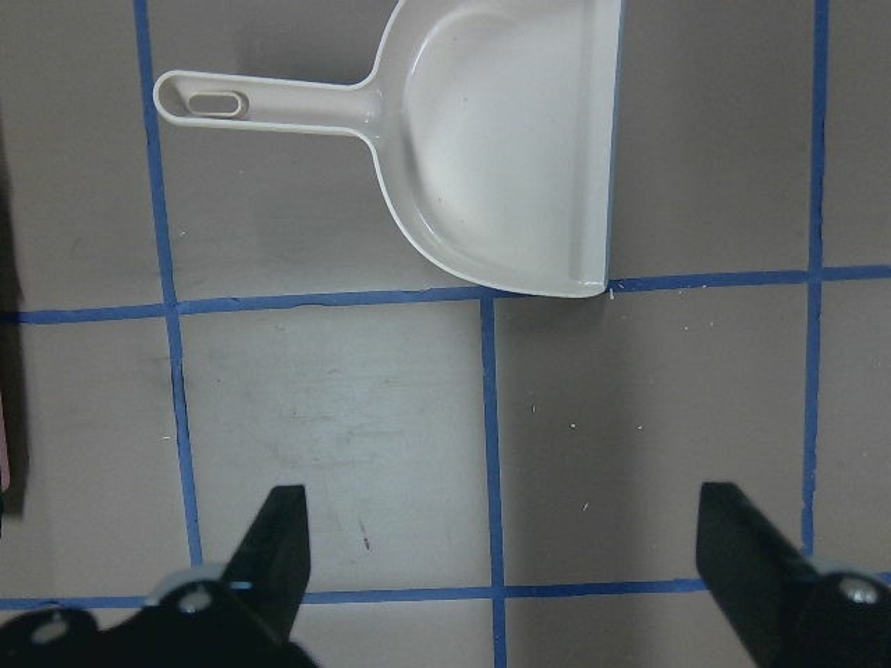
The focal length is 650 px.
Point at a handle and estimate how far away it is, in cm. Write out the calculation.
Location: (190, 98)
Opposite edges: (154, 99), (380, 110)
Apparent size = √((380 − 154)² + (110 − 99)²) = 226 px
Actual size ≈ 13.9 cm
Distance from the camera = focal length × actual size ÷ apparent size = 650 × 13.9 ÷ 226 = 40.0 cm
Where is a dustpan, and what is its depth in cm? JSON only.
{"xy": [483, 105], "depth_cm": 46.5}
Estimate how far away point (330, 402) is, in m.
0.500
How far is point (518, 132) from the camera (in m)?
0.466
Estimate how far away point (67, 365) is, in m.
0.503
